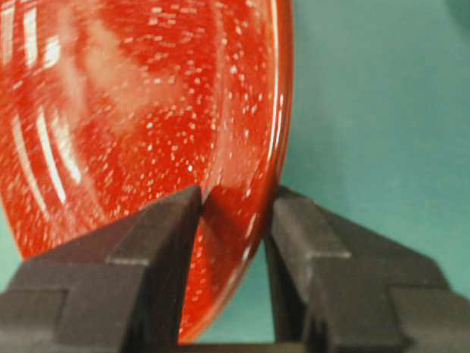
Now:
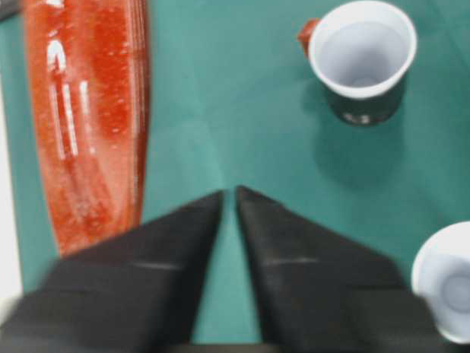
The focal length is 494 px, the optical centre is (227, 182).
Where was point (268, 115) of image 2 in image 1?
out of view
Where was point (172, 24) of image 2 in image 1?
out of view
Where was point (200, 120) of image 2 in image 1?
out of view
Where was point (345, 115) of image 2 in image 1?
out of view
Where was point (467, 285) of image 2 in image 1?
out of view
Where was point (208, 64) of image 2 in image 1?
out of view
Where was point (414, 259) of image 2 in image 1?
out of view
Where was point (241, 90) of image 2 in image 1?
out of view
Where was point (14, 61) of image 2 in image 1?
out of view
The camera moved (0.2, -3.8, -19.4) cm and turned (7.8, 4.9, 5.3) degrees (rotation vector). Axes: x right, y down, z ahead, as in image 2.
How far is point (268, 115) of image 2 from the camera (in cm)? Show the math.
Match in image 1: out of view, so can't triangulate
Estimated depth ≈ 47.9 cm
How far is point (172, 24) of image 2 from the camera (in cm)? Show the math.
Match in image 1: out of view, so can't triangulate
Estimated depth ≈ 54.8 cm
